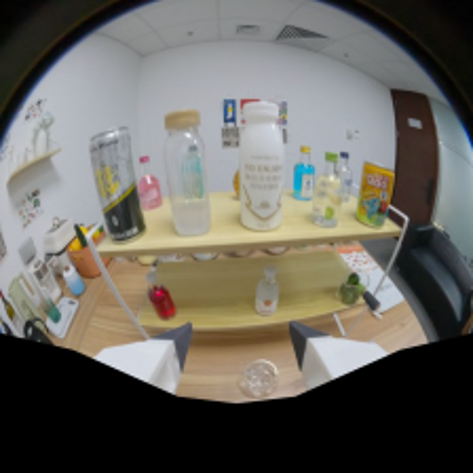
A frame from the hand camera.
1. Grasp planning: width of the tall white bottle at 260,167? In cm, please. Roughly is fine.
5cm
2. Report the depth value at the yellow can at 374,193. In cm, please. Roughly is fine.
20cm
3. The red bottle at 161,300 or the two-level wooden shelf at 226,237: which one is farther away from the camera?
the red bottle
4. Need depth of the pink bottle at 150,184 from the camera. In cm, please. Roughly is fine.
29cm
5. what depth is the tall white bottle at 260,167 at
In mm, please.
181mm
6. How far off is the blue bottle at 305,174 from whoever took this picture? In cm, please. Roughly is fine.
29cm
